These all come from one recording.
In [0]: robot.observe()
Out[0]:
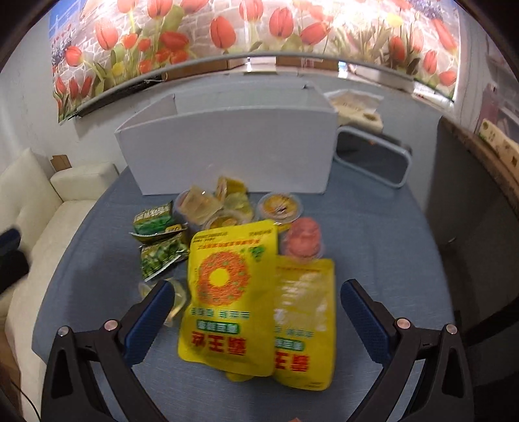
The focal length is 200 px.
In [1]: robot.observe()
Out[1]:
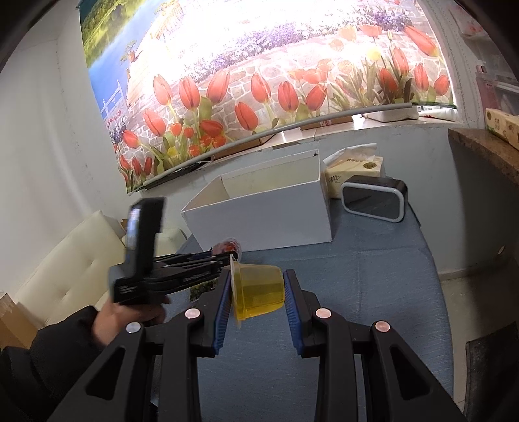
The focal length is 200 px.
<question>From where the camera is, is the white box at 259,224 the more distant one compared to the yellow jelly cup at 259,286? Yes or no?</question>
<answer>yes</answer>
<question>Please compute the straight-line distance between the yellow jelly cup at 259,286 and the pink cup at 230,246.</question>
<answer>19.1cm</answer>
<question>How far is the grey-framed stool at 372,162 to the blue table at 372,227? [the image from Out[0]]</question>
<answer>12.1cm</answer>
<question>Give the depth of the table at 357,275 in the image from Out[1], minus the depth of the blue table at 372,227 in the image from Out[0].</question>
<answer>3.8cm</answer>
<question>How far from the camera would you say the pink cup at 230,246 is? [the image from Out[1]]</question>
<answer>29.7cm</answer>
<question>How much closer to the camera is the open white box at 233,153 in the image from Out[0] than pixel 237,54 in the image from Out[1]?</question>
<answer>21.6cm</answer>
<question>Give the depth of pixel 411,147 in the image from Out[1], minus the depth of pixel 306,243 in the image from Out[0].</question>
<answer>24.6cm</answer>
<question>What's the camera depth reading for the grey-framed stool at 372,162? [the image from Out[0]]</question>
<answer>27.0cm</answer>
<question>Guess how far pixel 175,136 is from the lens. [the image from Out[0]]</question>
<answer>20.9cm</answer>
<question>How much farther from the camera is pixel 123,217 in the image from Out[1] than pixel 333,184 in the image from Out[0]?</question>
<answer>95.1cm</answer>
